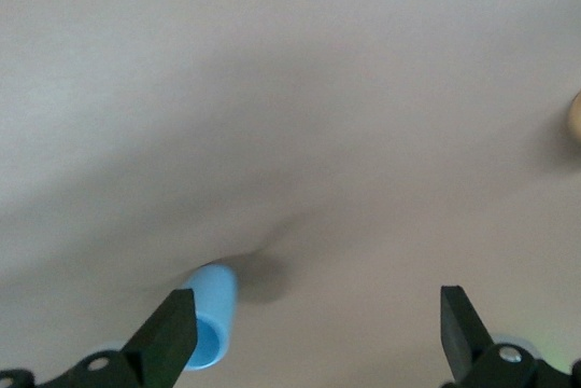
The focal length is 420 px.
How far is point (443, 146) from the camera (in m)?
0.497
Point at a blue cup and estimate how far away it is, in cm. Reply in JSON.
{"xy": [213, 282], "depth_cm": 49.9}
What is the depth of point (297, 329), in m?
0.581
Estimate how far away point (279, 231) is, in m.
0.528
